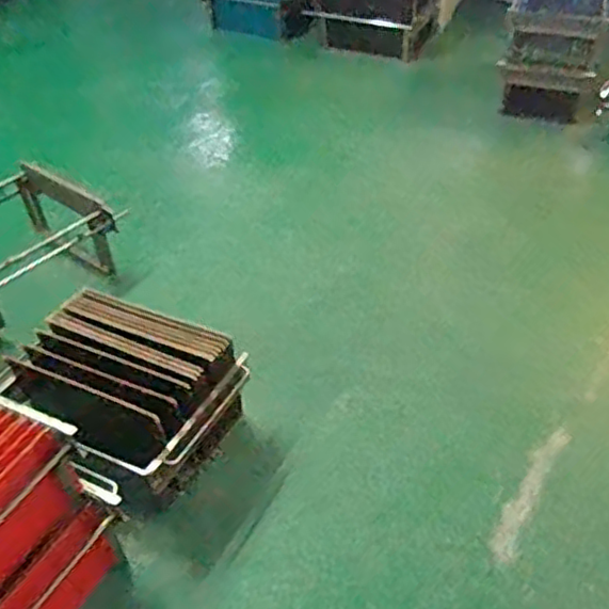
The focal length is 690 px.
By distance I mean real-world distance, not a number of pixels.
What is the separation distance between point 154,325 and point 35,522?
560 mm

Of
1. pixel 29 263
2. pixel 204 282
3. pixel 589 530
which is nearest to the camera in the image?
pixel 589 530

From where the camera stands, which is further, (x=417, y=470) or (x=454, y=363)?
(x=454, y=363)

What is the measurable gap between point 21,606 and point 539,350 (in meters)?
1.754

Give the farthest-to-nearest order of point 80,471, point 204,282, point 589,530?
1. point 204,282
2. point 589,530
3. point 80,471

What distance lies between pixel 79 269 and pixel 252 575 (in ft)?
3.845

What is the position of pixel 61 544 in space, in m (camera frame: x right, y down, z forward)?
(-0.503, 0.500, 1.436)

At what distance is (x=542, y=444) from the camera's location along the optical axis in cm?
174.4

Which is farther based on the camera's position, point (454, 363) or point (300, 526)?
point (454, 363)

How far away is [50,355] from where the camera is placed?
177.1cm

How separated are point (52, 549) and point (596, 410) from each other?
64.35 inches

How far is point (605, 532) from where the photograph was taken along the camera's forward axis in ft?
5.361

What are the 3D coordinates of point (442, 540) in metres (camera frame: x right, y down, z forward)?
(0.324, 0.557, 1.558)

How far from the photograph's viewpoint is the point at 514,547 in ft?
5.113

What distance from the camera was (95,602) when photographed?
1.559 metres

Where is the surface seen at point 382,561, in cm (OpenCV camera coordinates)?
(18.0, 59.8, 154.3)

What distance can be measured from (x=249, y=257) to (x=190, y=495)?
1.037 m

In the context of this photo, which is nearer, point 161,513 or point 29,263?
point 161,513

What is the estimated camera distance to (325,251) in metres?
2.576

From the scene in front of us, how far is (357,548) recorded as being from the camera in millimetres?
1571

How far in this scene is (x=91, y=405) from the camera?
1.667 meters

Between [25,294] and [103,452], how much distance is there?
87.3cm

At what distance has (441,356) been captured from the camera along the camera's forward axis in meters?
2.314
